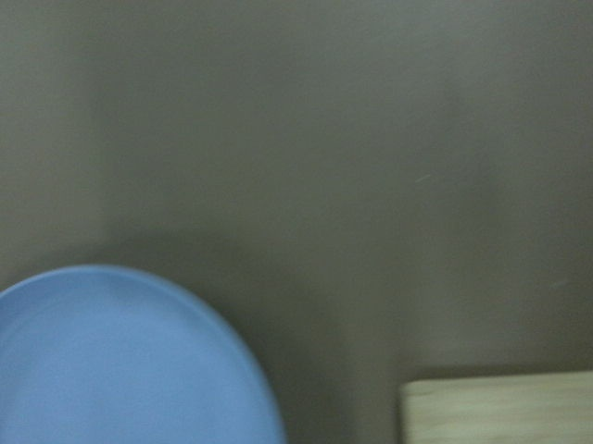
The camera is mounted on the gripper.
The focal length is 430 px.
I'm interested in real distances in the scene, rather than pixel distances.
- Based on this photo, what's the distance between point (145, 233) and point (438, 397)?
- 18.9 cm
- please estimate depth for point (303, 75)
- 24.4 cm
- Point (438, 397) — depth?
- 22.6 cm
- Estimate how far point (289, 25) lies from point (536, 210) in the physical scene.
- 17.0 cm
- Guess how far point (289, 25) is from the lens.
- 24.6 cm
